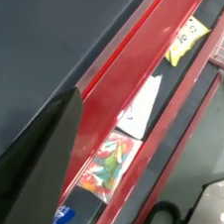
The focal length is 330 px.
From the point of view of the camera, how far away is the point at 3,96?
196 millimetres

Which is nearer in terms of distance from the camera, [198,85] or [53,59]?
[53,59]

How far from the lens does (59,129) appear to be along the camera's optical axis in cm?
11.2

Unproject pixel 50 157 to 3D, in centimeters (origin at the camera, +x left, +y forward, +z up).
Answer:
(1.8, 10.6, -1.4)

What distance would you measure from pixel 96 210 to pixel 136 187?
1.390 feet

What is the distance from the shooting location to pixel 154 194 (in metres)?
0.995

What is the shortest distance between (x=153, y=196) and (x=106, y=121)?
0.828 m

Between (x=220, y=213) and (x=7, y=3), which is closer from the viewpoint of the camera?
(x=7, y=3)

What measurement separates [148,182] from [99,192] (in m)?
0.434

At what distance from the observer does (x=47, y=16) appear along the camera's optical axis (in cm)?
21.9

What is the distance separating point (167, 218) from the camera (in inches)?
39.85

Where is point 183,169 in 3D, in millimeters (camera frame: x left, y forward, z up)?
(-244, 1083, -196)

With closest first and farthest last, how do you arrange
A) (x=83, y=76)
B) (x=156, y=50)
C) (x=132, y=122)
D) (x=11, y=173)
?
(x=11, y=173) < (x=83, y=76) < (x=156, y=50) < (x=132, y=122)

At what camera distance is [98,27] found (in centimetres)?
21.3

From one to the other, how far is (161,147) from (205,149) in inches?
8.04

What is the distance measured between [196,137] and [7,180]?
3.582ft

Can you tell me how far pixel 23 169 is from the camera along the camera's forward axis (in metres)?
0.096

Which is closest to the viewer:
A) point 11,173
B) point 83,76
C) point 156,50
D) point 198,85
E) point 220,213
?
point 11,173

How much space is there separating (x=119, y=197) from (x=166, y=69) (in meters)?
0.273

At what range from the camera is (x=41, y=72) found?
0.660ft

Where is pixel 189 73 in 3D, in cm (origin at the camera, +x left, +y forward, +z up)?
(-16.6, 68.2, 8.1)

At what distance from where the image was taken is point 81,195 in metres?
0.562

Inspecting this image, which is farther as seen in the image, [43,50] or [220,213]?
[220,213]
